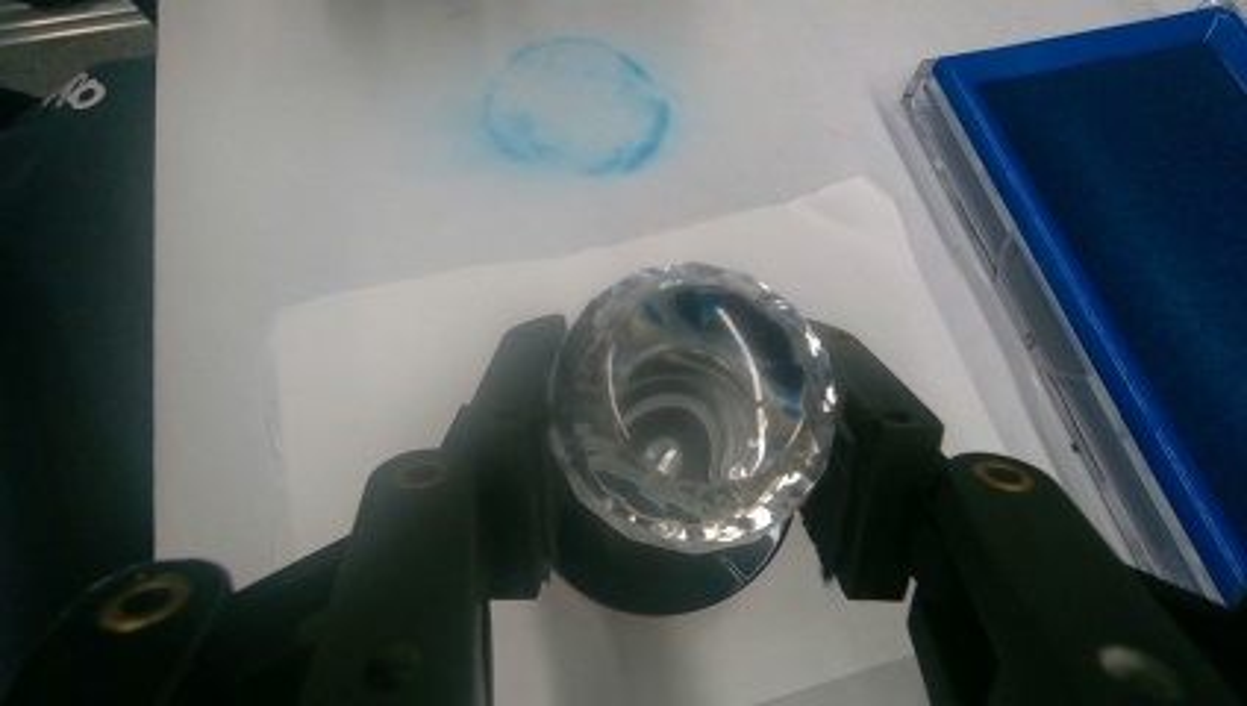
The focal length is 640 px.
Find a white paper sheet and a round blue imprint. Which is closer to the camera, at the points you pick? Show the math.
White paper sheet: at (383, 348), depth ≈ 14.2 cm
Round blue imprint: at (577, 113), depth ≈ 16.7 cm
Depths: 14.2 < 16.7
Answer: white paper sheet
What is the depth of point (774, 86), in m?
0.172
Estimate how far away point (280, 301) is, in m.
0.146
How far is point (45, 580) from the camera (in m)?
0.128
